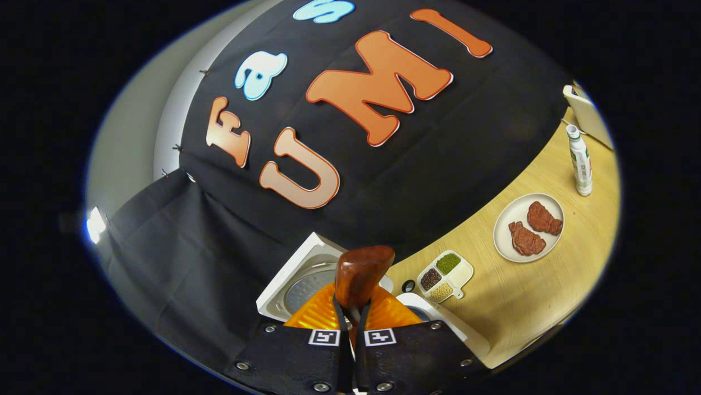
[INFO] depth to pixel (256, 213) (cm): 87.4
[INFO] pixel (319, 192) camera depth (cm): 68.4
[INFO] pixel (235, 246) range from camera (cm): 76.1
[INFO] pixel (260, 192) z-depth (cm): 80.8
[INFO] pixel (259, 287) ↔ pixel (256, 213) distance (cm): 44.0
[INFO] measured depth of pixel (204, 207) (cm): 80.5
